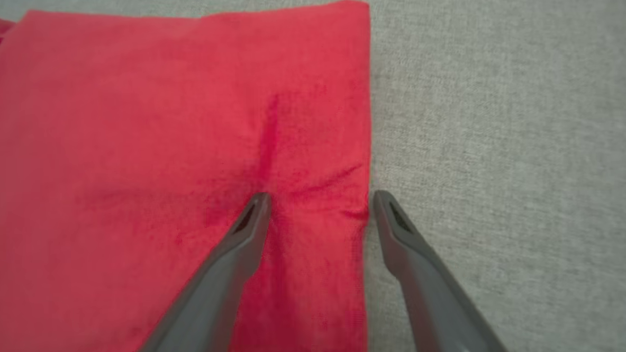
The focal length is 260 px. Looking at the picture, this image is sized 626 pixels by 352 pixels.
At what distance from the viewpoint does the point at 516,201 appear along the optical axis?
0.099 meters

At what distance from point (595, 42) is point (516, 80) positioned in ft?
0.171

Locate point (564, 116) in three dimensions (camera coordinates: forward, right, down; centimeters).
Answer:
(10.8, 10.7, -2.5)

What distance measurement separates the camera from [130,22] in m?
0.129

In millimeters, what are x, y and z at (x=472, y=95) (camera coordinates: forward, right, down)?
(114, 70, -36)

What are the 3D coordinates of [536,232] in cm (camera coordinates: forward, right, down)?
(9.5, 8.3, 2.1)

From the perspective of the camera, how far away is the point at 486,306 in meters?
0.089

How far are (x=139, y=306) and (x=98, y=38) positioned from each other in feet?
0.429

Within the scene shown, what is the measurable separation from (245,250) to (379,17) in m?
0.130

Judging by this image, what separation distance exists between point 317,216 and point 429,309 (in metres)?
0.048

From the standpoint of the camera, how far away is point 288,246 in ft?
0.318

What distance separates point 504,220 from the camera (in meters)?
0.097

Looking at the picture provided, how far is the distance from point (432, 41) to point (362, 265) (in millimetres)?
110

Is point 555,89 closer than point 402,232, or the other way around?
point 402,232

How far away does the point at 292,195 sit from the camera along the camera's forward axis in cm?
10.3

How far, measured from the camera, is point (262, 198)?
0.320 ft

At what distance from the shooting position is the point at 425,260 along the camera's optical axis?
0.236 feet

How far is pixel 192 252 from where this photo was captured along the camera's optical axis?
99mm
